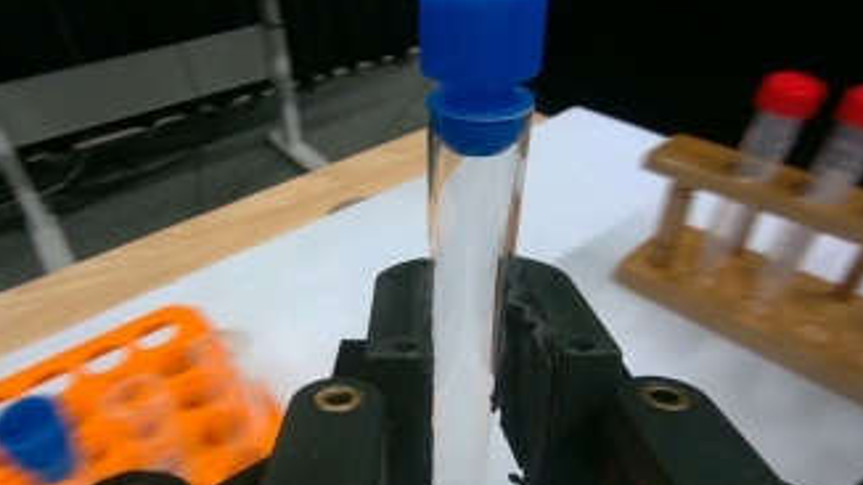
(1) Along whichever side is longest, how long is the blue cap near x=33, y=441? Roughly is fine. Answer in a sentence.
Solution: The real-world length of the blue cap near x=33, y=441 comes to approximately 2 centimetres.
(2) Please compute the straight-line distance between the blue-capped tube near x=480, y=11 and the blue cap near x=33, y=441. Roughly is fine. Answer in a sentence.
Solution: A string stretched from the blue-capped tube near x=480, y=11 to the blue cap near x=33, y=441 would measure 14 centimetres.
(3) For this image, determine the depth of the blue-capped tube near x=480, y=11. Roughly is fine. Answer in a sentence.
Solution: The distance from the camera to the blue-capped tube near x=480, y=11 comes out to 6 centimetres.
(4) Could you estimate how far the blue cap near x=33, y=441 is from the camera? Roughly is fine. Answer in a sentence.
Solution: In camera coordinates, the blue cap near x=33, y=441 has a depth of 13 centimetres.
